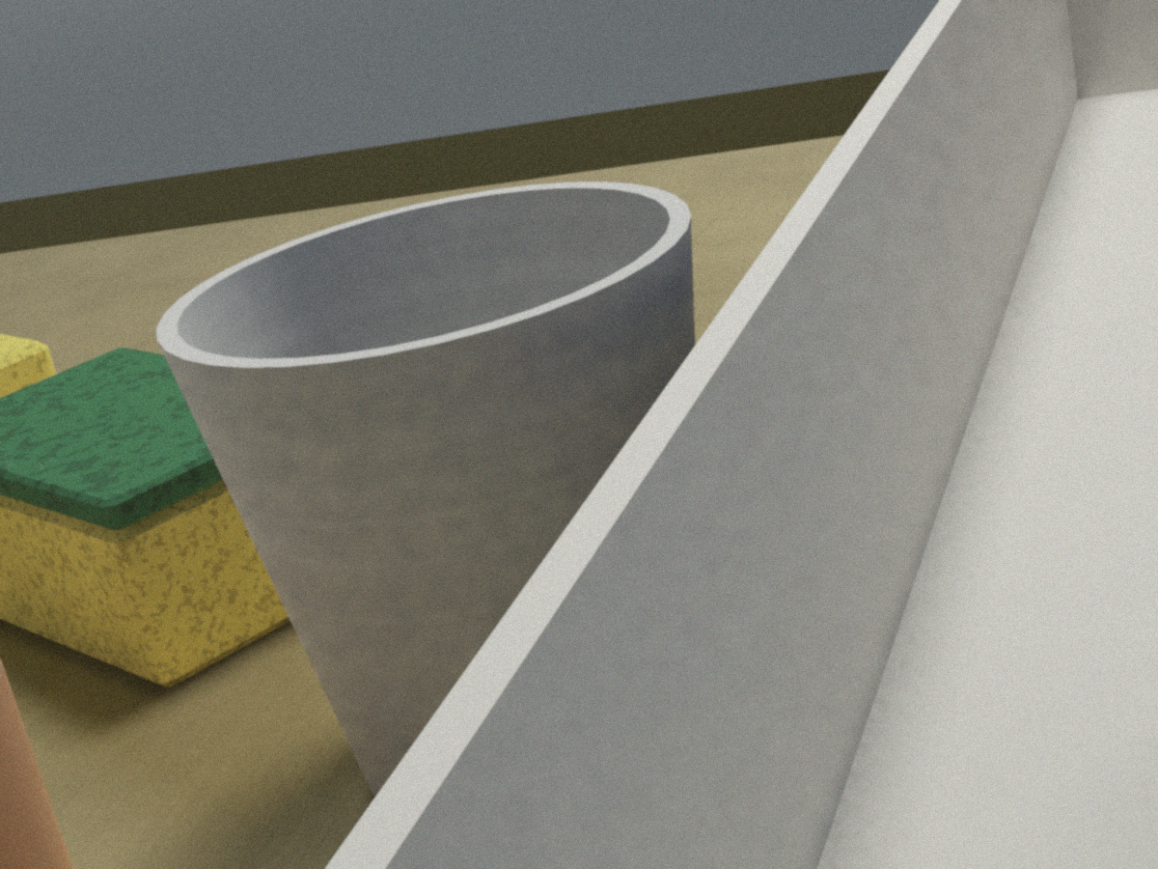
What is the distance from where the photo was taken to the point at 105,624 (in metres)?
0.360

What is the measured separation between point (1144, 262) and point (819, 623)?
222 mm

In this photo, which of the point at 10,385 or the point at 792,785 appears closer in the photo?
the point at 792,785

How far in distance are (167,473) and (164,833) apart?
0.229ft

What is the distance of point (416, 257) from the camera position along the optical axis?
0.320m

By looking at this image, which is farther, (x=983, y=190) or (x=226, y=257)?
(x=226, y=257)

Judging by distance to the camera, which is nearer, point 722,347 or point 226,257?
point 722,347

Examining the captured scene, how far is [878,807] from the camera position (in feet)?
0.878

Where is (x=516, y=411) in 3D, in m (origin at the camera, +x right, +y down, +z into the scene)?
(-0.008, -0.003, 0.255)

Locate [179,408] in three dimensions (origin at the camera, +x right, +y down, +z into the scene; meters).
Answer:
(-0.078, -0.005, 0.382)

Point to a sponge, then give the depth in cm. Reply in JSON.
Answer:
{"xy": [124, 523], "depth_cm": 34.3}

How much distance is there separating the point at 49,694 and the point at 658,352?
157 mm

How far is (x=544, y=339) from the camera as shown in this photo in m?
0.252

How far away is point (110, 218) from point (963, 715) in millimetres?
5163

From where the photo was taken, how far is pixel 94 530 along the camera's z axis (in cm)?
34.9

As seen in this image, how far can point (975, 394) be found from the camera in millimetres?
396

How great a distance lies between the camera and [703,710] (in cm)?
21.7

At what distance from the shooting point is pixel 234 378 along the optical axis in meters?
0.258
